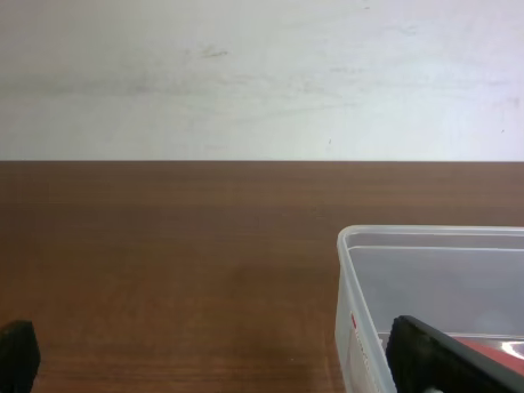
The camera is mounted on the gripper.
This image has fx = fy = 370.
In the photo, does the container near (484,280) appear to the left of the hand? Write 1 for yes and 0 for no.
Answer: 0
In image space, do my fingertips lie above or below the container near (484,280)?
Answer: In the picture, the fingertips are below the container near (484,280).
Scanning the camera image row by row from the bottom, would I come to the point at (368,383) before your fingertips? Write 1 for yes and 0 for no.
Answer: 1.
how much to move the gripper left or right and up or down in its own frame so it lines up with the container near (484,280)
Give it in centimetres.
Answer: Shift 19.8 cm right and 9.6 cm down.
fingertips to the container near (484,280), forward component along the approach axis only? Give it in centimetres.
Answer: It's 15.0 cm.
